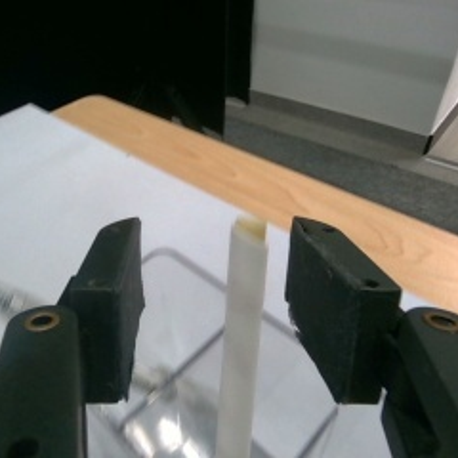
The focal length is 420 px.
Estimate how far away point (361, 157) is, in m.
1.489
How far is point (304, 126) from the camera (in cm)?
167.9
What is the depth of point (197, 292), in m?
0.282
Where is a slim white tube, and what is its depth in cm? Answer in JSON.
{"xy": [249, 233], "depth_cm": 12.9}
